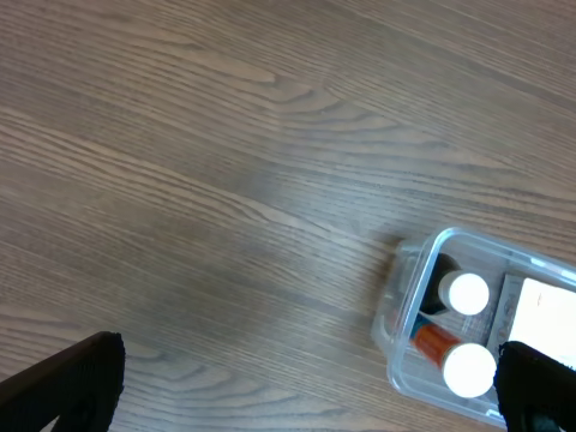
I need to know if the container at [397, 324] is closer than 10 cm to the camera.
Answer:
Nope
